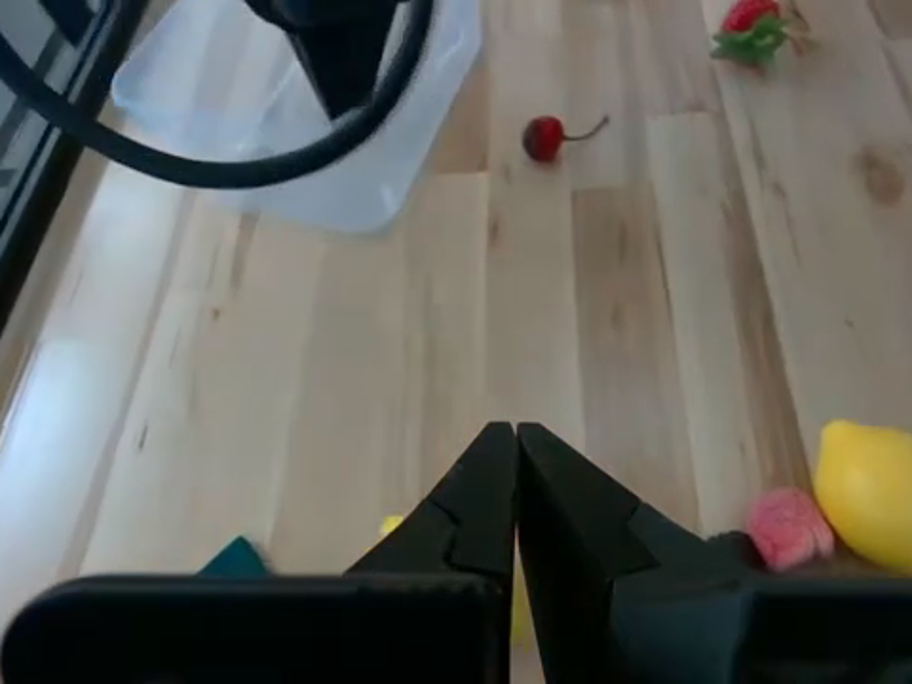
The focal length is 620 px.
Looking from the camera, where would a wedge on the small round yellow toy fruit near (892, 493) stop it from drifting sideways into the cherry near (546, 135), right or left?
A) left
B) right
A
If the gripper must move toward the small round yellow toy fruit near (892, 493), should it shift right or left in the camera image?
A) right
B) left
A
